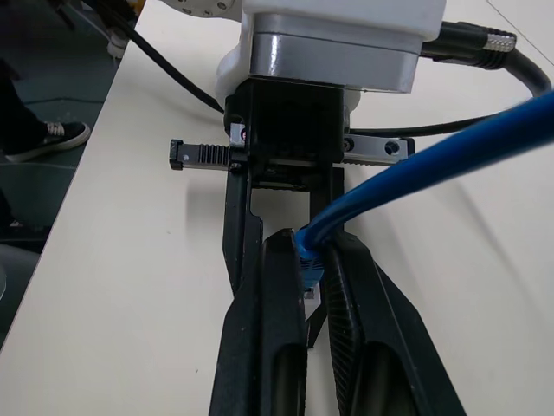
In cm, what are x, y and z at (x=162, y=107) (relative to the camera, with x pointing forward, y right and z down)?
(22.7, -7.5, -6.7)

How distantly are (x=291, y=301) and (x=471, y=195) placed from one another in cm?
19.6

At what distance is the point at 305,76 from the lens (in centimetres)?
8.3

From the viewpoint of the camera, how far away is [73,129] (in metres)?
0.964

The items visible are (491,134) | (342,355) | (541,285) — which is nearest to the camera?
(491,134)

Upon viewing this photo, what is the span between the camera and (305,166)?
13.1 cm

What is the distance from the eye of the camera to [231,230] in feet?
0.422

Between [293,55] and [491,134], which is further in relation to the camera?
[293,55]

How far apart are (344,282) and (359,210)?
0.050 feet

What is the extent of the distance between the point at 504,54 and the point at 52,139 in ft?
3.605

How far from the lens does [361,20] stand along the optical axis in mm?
77

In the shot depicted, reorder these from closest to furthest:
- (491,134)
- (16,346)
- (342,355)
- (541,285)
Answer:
(491,134) < (342,355) < (16,346) < (541,285)

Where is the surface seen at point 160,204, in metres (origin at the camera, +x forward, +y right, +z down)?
(0.184, -0.061, -0.002)

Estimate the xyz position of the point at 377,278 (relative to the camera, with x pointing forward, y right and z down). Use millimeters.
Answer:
(70, 21, 15)

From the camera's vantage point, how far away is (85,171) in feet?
0.630

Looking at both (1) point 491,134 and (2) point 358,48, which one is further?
(2) point 358,48

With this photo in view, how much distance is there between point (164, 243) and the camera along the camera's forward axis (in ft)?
0.558

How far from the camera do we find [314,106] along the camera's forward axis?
12.3cm

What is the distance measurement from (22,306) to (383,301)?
0.155 meters

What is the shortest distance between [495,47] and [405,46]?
0.043 m

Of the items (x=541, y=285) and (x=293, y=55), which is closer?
(x=293, y=55)

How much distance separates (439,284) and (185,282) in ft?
0.420

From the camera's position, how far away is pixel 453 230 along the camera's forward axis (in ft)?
0.647
